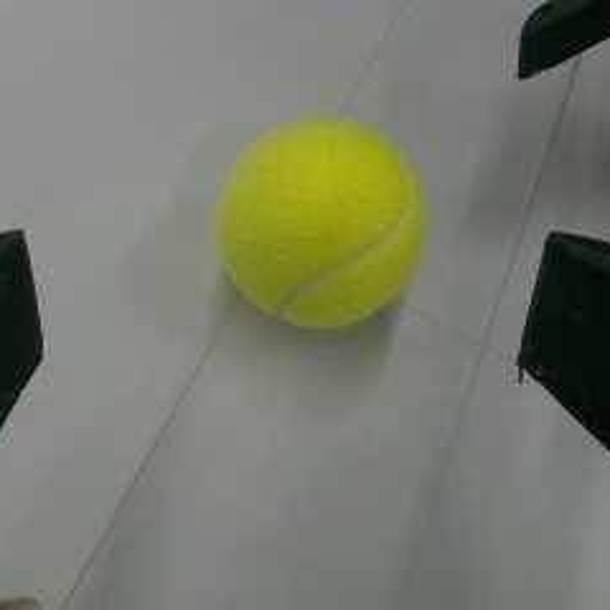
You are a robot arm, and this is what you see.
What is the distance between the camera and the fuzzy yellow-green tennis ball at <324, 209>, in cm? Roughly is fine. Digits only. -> 15
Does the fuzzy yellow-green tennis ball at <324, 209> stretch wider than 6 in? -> Nope.
